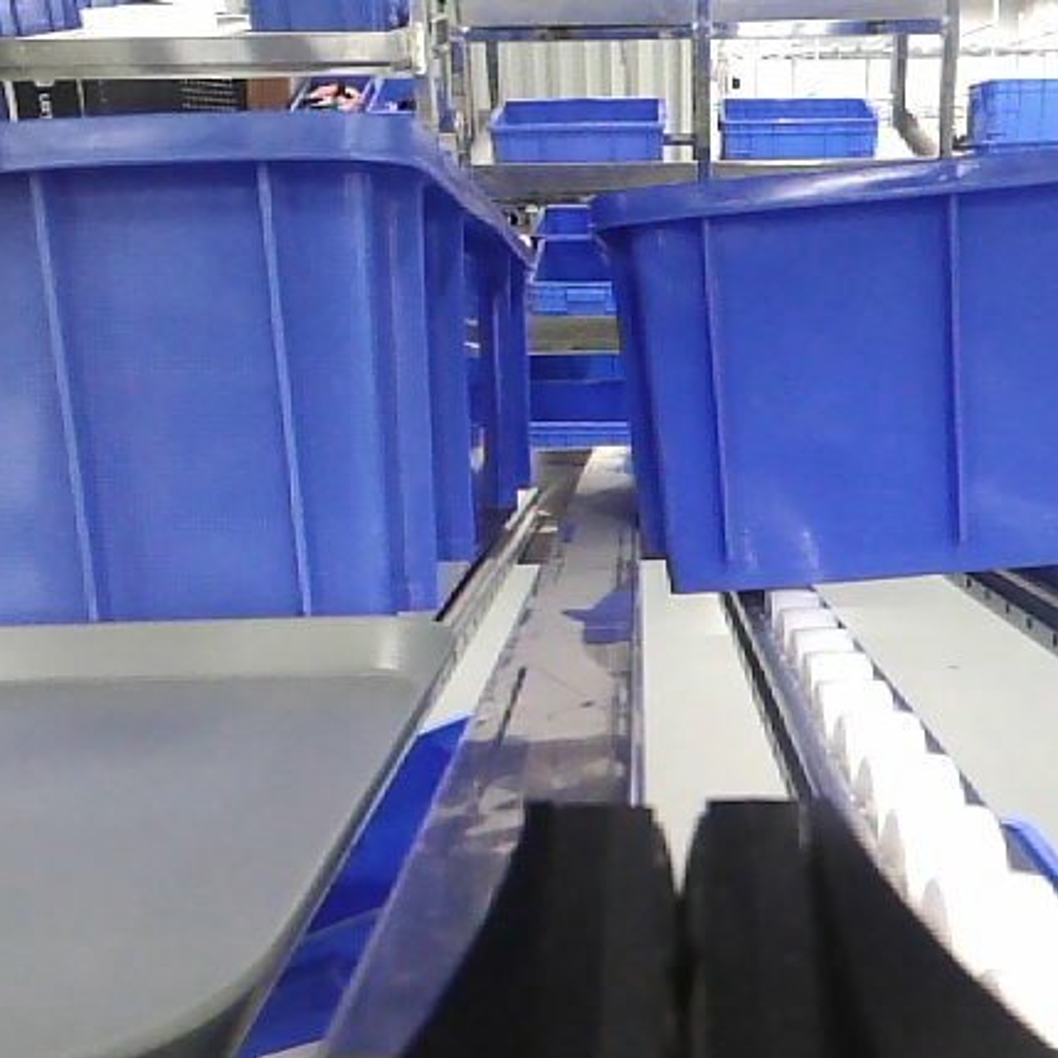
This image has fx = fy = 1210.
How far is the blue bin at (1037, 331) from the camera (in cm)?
51.8
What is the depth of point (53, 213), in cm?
36.9
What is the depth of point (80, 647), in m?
0.381
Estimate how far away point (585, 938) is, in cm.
8.6
